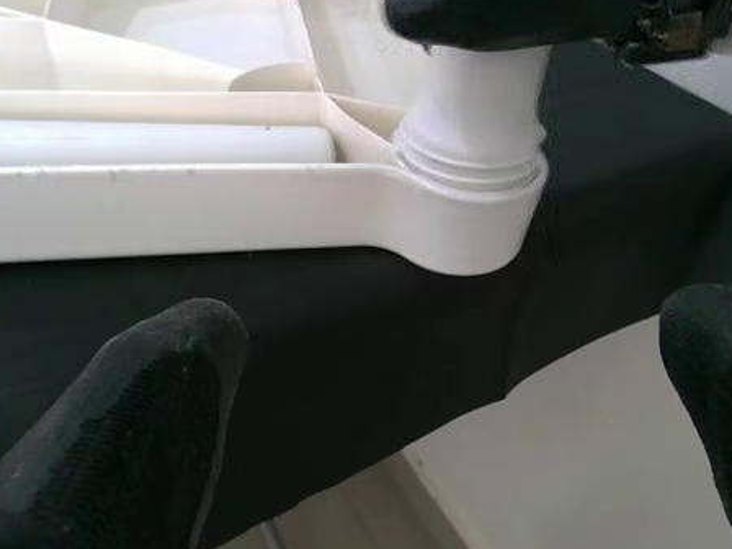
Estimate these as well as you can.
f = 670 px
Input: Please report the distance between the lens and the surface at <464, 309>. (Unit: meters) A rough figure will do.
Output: 0.27 m
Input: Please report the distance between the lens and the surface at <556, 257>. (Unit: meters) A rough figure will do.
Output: 0.29 m
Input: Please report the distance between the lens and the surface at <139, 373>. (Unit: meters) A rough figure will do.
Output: 0.08 m
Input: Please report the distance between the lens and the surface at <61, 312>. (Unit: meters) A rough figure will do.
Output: 0.21 m
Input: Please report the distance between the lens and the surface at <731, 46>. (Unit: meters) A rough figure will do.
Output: 0.17 m
